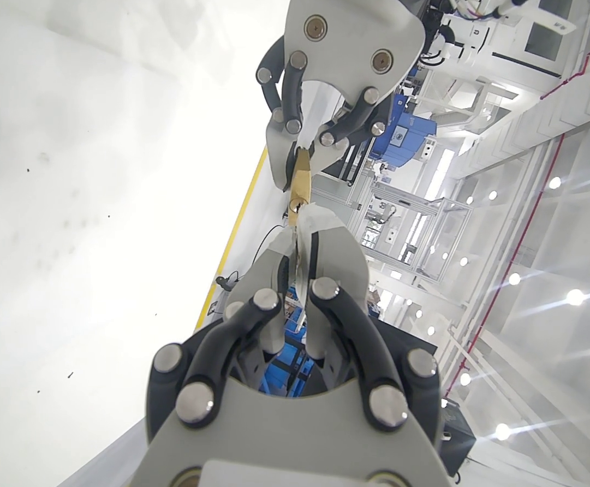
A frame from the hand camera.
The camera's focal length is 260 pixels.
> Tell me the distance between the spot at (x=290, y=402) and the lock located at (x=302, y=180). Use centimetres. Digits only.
14
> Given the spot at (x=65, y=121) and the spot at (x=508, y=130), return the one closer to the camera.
spot at (x=65, y=121)
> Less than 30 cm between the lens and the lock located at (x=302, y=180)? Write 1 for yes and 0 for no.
1
